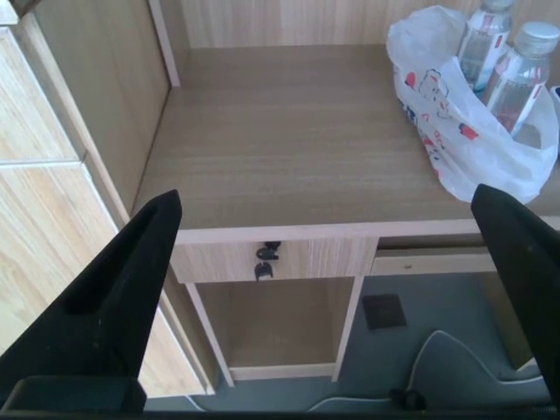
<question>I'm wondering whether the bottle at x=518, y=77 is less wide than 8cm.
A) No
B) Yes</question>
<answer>B) Yes</answer>
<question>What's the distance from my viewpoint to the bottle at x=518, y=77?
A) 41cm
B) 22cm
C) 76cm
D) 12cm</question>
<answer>A) 41cm</answer>
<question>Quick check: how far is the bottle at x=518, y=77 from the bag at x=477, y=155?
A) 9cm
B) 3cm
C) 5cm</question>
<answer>A) 9cm</answer>
